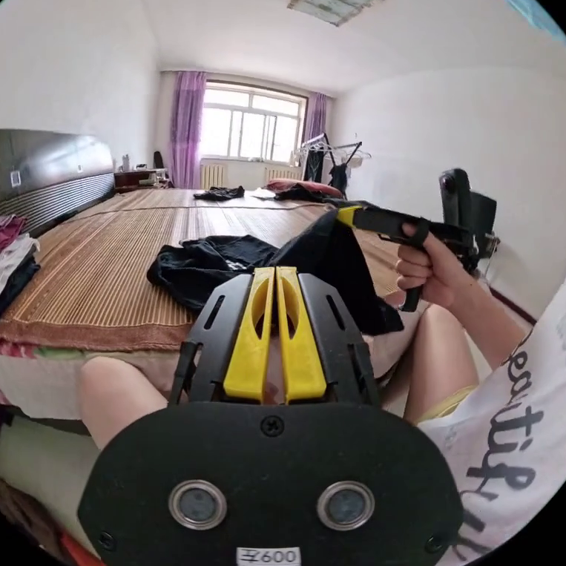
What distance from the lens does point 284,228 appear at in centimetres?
112.9

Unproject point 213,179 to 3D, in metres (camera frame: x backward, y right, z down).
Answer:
(-4.857, -1.822, -2.701)

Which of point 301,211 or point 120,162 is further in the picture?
point 120,162

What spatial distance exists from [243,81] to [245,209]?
5156mm

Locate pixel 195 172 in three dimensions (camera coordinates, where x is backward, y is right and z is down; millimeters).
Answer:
(-4478, -2188, -2761)

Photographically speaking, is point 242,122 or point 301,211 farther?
point 242,122

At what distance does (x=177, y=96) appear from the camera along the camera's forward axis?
3263mm

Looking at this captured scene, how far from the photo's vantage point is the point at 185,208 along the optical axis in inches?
50.43

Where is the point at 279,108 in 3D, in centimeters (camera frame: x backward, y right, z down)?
(-450.4, -3.5, -477.9)

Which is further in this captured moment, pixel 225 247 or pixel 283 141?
pixel 283 141

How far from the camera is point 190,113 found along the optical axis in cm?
368.4

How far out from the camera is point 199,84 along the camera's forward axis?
3328 mm

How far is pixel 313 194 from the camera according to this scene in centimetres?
182.8

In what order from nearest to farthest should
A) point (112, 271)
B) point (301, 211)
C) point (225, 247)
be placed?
point (112, 271)
point (225, 247)
point (301, 211)

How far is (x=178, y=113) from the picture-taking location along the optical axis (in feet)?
11.458

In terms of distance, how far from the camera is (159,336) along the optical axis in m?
0.371

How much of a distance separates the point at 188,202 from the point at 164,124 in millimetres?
4342

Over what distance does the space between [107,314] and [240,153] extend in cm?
574.7

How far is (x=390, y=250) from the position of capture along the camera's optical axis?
3.286 ft

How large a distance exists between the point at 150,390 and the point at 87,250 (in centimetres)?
73.0

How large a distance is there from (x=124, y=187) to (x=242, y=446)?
3198mm

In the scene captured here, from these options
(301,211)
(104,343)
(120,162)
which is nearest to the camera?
(104,343)

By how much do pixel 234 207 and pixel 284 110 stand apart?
17.235 feet
